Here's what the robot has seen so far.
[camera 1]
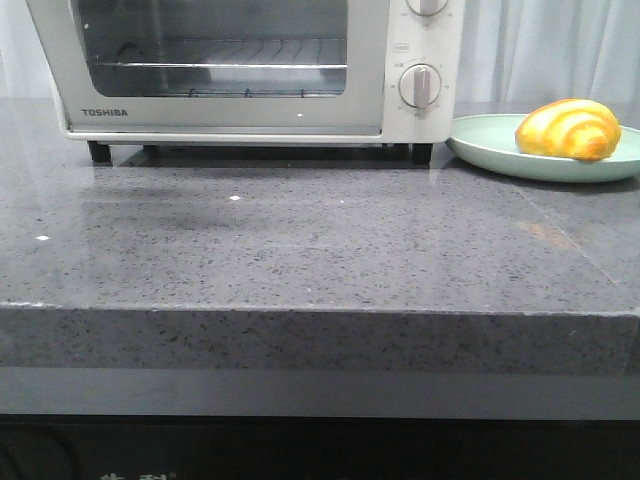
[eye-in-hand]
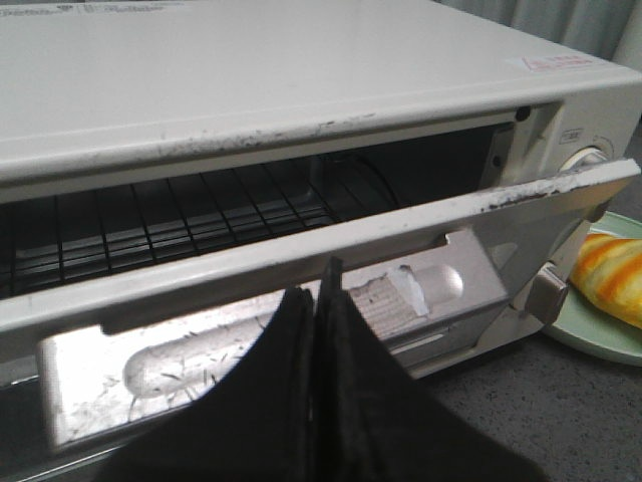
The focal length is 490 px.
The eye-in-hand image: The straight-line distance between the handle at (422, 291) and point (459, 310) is 1.6 cm.
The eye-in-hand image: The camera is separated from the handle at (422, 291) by 19.0 cm.
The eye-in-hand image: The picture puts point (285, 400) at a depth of 7.1 cm.
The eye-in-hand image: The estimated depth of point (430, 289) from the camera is 19.1 cm.
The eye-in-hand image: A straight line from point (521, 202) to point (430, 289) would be 5.8 cm long.
